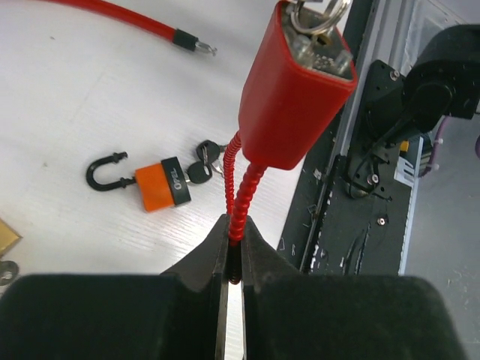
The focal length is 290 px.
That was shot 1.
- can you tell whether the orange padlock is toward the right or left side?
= left
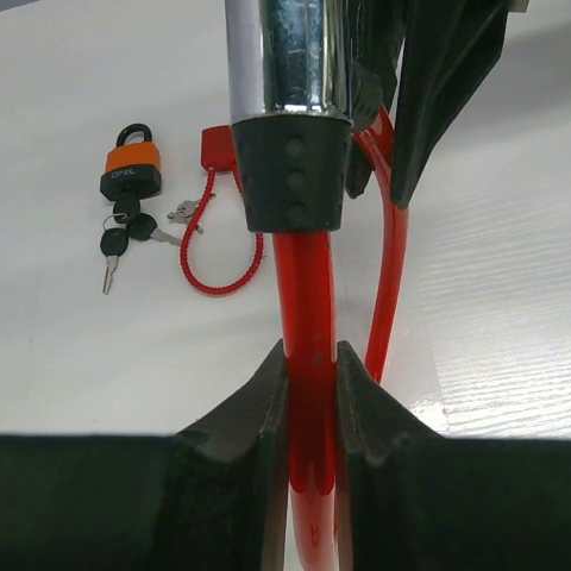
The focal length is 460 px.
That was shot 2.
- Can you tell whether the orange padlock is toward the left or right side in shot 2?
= left
